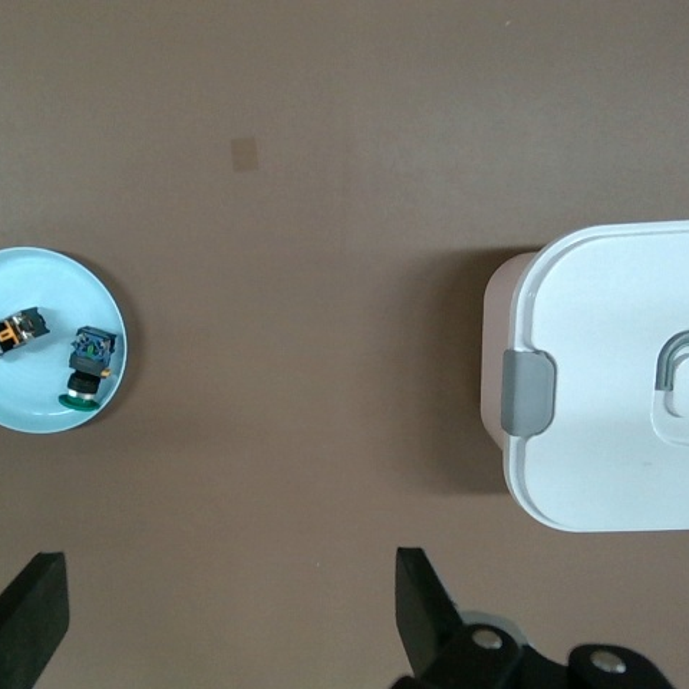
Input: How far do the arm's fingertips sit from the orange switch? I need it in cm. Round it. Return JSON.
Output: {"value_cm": 43}
